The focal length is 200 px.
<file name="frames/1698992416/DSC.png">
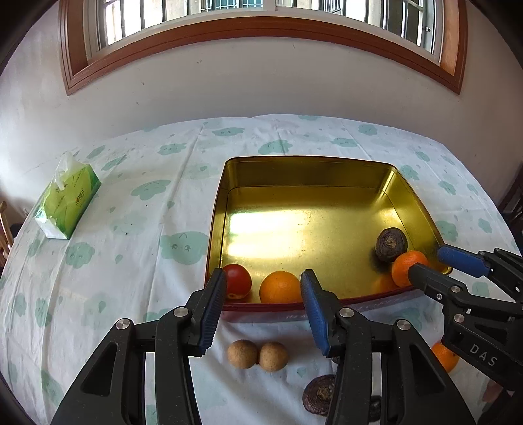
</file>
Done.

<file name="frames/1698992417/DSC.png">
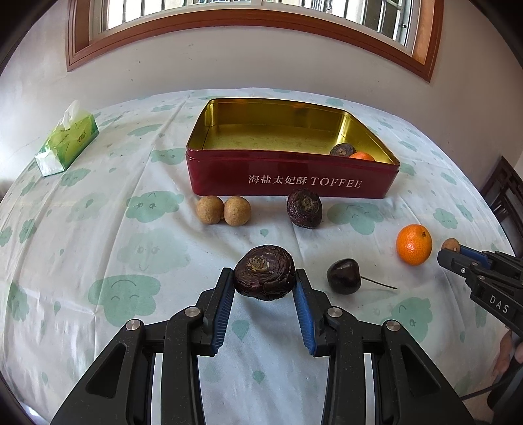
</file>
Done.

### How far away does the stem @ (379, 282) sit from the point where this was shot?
14.4 cm.

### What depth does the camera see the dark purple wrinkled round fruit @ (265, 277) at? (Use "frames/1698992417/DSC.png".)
10.2 cm.

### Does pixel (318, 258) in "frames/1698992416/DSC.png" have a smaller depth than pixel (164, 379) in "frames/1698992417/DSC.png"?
No.

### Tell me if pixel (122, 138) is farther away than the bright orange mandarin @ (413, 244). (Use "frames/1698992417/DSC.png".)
Yes.

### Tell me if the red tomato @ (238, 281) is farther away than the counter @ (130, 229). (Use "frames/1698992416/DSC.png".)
No.

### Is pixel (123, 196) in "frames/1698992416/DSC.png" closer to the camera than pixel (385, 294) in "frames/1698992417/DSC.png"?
No.

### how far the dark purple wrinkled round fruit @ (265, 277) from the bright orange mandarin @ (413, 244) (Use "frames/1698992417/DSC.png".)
14.5 cm.

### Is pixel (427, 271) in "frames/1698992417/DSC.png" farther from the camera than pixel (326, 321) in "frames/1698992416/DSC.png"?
Yes.

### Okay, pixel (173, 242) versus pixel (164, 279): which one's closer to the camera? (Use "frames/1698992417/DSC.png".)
Pixel (164, 279).

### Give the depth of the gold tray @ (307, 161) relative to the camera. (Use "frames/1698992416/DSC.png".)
24.1 cm.

